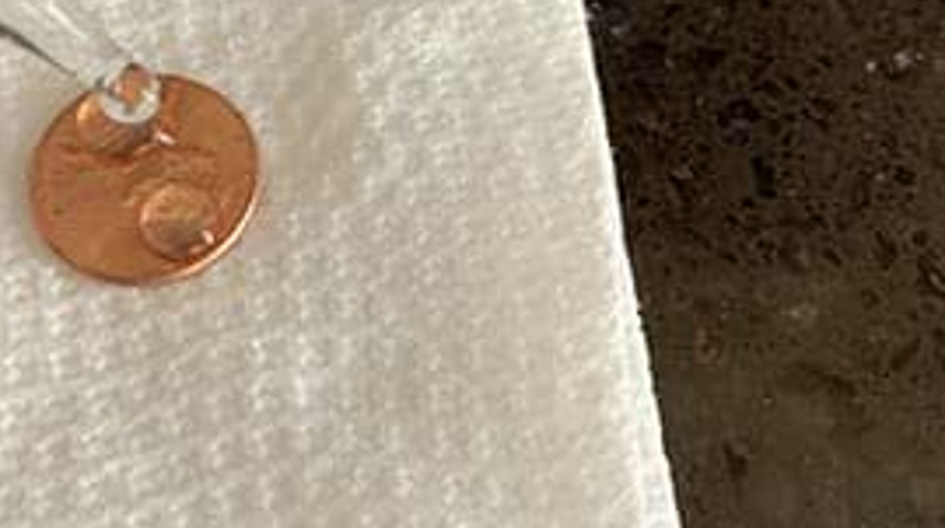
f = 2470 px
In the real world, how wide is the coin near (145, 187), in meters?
Close to 0.020 meters.

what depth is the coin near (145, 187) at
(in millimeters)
Somewhere near 214 millimeters.

